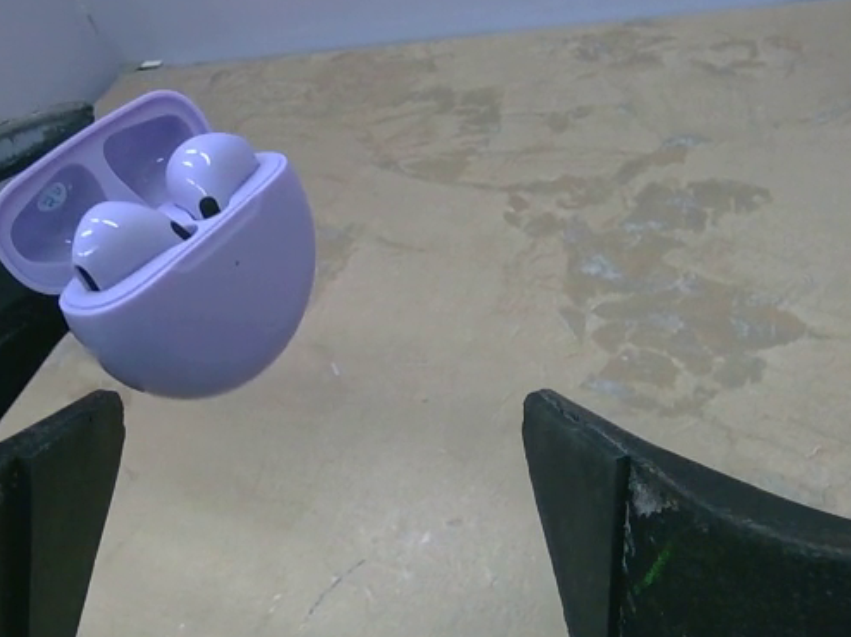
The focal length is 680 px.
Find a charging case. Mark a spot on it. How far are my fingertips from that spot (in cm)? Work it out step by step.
Where the fingertips would meet: pixel (321, 406), depth ≈ 15.0 cm
Charging case: pixel (195, 324), depth ≈ 10.9 cm
Forward = object depth - fingertip depth = 10.9 - 15.0 = -4.1 cm
Right of the fingertips ≈ -2.0 cm
Down from the fingertips ≈ -1.7 cm
Straight-line distance = √(forward² + right² + down²) = √((-4.1)² + (-2.0)² + (-1.7)²) = 4.9 cm
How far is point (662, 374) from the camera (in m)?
0.28
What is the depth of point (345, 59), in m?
0.57
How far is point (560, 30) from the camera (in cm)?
48.5
